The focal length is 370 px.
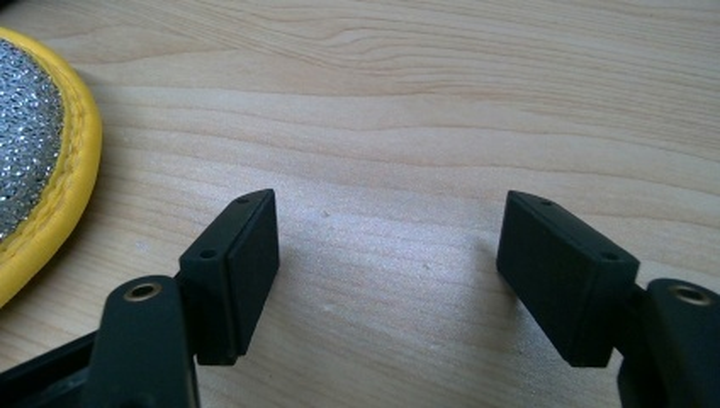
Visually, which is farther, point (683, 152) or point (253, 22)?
point (253, 22)

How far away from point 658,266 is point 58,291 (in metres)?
0.17

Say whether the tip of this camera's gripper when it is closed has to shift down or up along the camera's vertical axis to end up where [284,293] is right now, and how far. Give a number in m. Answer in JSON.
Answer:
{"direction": "down", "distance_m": 0.019}

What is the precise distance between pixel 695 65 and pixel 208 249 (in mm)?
198

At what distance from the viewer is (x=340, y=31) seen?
6.13 inches

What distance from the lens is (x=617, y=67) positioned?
0.493 ft

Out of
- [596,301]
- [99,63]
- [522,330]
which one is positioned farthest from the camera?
[99,63]

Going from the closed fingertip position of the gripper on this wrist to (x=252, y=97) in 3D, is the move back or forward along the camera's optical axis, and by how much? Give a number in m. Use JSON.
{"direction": "forward", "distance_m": 0.025}

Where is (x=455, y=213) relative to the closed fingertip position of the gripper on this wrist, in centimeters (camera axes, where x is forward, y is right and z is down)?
(0.4, 2.2, -0.3)

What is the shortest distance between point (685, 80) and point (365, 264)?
151 mm

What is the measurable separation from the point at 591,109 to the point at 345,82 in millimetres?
94

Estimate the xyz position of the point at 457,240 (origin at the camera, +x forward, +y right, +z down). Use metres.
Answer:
(0.112, 0.030, 0.011)

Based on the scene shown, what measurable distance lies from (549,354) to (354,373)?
5.2cm

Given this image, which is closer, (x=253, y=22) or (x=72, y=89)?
(x=72, y=89)

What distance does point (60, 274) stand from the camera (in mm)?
105

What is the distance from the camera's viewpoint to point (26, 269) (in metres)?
0.09

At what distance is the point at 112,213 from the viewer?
11.5 centimetres

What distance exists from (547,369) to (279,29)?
6.10 inches

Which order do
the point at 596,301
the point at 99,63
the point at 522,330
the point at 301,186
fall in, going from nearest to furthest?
1. the point at 596,301
2. the point at 522,330
3. the point at 301,186
4. the point at 99,63

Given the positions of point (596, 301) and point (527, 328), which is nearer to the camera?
point (596, 301)

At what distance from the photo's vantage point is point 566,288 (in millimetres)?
70

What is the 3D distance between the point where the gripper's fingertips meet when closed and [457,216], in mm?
22

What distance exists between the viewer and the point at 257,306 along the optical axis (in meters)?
0.08

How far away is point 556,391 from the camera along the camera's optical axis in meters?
0.09

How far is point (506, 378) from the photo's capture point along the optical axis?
0.09 metres

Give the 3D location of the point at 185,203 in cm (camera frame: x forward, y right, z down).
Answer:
(11.7, -5.5, 0.0)

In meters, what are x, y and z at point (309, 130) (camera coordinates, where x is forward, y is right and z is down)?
(0.131, -0.017, -0.026)
